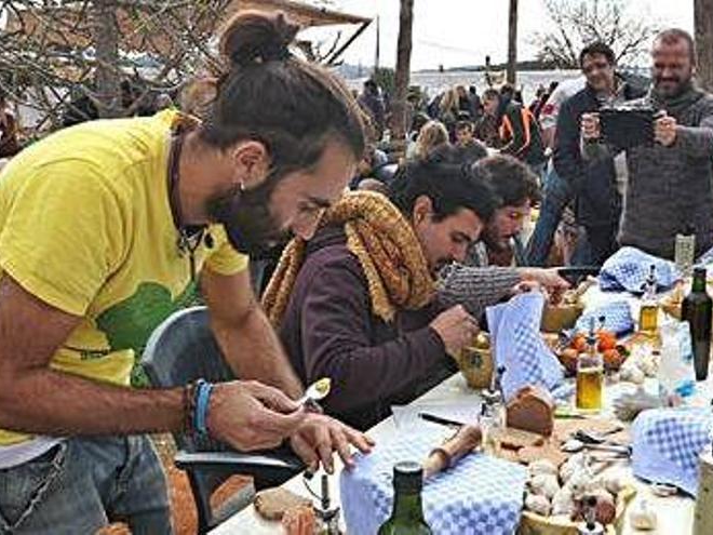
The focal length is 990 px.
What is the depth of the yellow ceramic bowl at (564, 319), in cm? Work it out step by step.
Edge pixels: (543, 312), (582, 312)
Physical size ≈ 11.2 cm
Apparent size = 582 - 543 = 39 px
Distance = focal length * physical size / apparent size = 990 * 11.2 / 39 = 284.3 cm
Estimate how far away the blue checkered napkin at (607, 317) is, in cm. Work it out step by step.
Edge pixels: (577, 320), (635, 325)
Physical size ≈ 17.1 cm
Apparent size = sqrt((635 - 577)^2 + (325 - 320)^2) = 58 px
Distance = focal length * physical size / apparent size = 990 * 17.1 / 58 = 291.9 cm
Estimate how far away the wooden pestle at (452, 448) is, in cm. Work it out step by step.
Edge pixels: (423, 472), (480, 429)
Physical size ≈ 10.7 cm
Apparent size = sqrt((480 - 423)^2 + (472 - 429)^2) = 71 px
Distance = focal length * physical size / apparent size = 990 * 10.7 / 71 = 149.2 cm
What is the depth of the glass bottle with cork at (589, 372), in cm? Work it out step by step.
Edge pixels: (591, 333), (589, 412)
Physical size ≈ 17.8 cm
Apparent size = sqrt((591 - 589)^2 + (412 - 333)^2) = 79 px
Distance = focal length * physical size / apparent size = 990 * 17.8 / 79 = 223.1 cm
